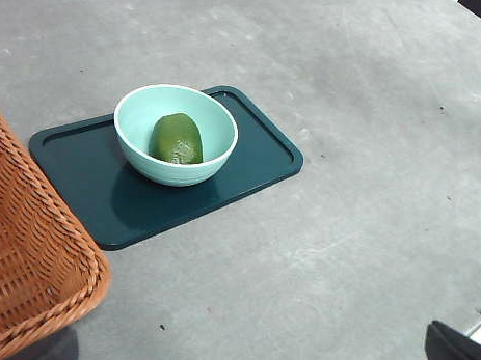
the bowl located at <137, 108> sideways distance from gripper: Left: 118 mm.
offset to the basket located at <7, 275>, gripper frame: Left: 198 mm; down: 101 mm; forward: 235 mm.
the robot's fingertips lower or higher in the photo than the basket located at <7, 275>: Lower.
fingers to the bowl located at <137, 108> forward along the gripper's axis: 381 mm.
